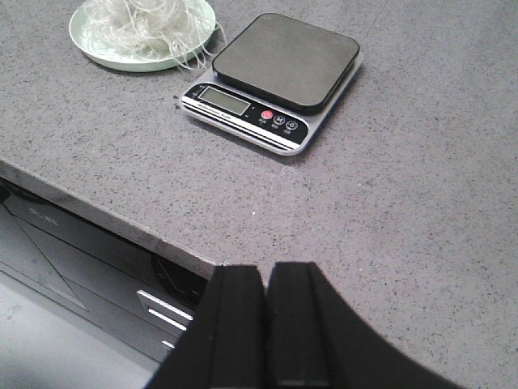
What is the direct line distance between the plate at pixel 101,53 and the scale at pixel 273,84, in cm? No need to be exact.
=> 22
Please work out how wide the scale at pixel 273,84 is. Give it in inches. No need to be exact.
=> 6
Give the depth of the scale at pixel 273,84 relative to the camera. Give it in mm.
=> 427
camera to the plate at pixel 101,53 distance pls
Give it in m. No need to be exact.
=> 0.49
